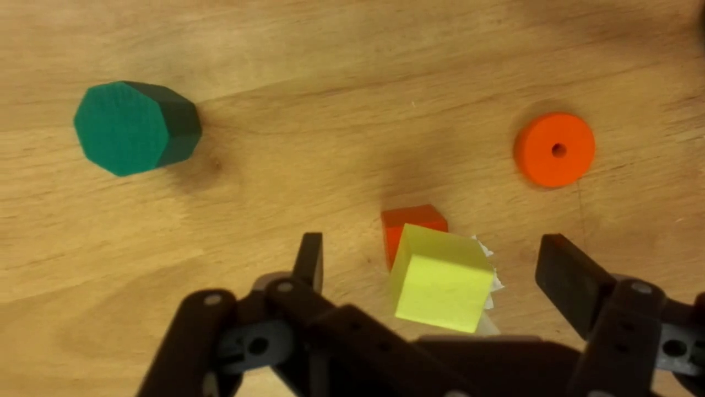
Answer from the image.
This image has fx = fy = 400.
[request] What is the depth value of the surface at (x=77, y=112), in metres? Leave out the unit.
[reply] 0.163
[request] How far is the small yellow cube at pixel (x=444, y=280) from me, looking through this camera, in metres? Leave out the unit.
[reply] 0.153
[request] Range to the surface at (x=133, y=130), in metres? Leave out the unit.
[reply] 0.165
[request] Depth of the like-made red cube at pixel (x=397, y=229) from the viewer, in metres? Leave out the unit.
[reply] 0.183
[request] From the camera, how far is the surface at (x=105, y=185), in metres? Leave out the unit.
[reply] 0.208
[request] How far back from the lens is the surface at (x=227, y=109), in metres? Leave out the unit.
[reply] 0.201
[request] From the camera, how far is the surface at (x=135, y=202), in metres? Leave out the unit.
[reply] 0.210
